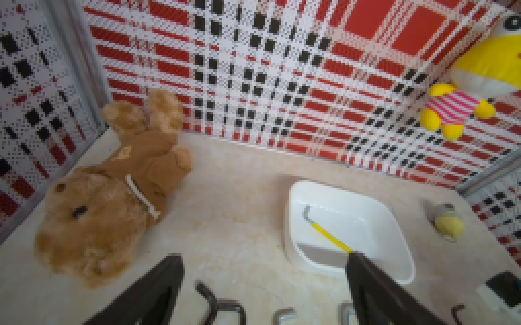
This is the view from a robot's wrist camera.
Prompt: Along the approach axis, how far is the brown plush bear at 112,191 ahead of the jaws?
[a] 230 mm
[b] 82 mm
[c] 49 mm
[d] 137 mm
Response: d

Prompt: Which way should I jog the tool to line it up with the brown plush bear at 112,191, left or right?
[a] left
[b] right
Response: a

